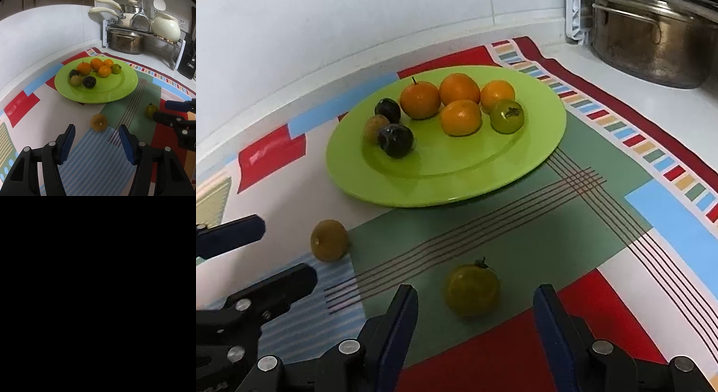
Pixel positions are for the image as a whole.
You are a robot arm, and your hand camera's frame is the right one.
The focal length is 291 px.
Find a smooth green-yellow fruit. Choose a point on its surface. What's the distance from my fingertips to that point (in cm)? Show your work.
Where the fingertips would meet: at (477, 293), depth ≈ 12.9 cm
Smooth green-yellow fruit: at (472, 289), depth ≈ 13.8 cm
Ahead = object depth − fingertip depth = 13.8 − 12.9 = 0.9 cm
Right of the fingertips ≈ -0.2 cm
Down from the fingertips ≈ 0.0 cm
Straight-line distance = √(ahead² + right² + down²) = √(0.9² + (-0.2)² + 0.0²) = 0.9 cm
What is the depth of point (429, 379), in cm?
13.0
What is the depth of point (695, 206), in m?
0.176
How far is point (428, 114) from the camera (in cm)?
26.8
